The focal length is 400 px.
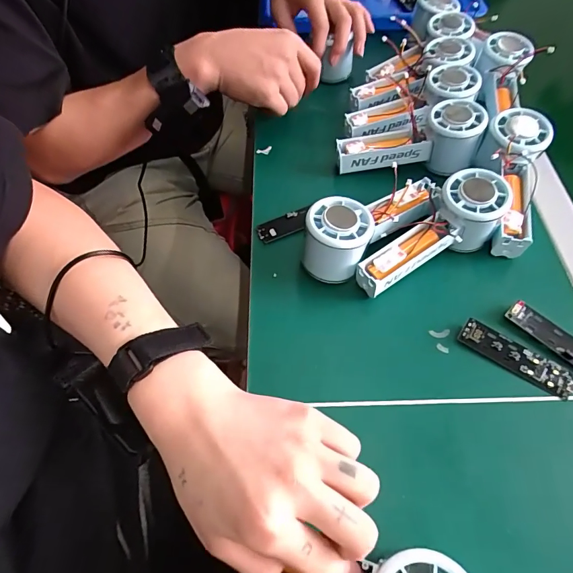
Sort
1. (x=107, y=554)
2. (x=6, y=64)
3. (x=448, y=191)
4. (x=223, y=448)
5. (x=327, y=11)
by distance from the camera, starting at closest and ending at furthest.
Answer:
1. (x=223, y=448)
2. (x=107, y=554)
3. (x=448, y=191)
4. (x=6, y=64)
5. (x=327, y=11)

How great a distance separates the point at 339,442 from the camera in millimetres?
239

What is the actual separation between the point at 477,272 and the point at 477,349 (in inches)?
3.32

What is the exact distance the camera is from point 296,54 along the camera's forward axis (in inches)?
16.90

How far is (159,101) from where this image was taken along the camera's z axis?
42.4cm

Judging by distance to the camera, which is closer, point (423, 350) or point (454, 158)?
point (423, 350)

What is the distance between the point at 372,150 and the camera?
426 millimetres

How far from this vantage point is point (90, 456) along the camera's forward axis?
31.8 centimetres

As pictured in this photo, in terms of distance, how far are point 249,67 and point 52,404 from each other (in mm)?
369

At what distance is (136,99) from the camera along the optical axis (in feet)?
1.392

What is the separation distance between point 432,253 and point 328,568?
25.8 centimetres

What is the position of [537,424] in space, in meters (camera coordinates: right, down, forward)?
(0.194, 0.106, 0.306)

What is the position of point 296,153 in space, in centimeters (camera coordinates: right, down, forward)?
(1.2, -16.0, 47.9)

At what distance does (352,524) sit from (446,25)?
0.571 meters

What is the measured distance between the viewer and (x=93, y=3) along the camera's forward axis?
829 millimetres

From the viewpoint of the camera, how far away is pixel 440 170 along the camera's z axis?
441 mm

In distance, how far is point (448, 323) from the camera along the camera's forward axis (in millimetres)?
349

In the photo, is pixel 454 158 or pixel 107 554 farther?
pixel 454 158

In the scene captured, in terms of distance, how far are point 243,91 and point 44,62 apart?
0.211 m

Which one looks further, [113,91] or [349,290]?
[113,91]

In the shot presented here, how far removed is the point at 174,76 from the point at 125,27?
592mm

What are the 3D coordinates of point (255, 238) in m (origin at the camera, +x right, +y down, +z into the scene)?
(-0.031, -0.049, 0.402)

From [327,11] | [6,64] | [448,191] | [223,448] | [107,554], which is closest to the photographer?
[223,448]
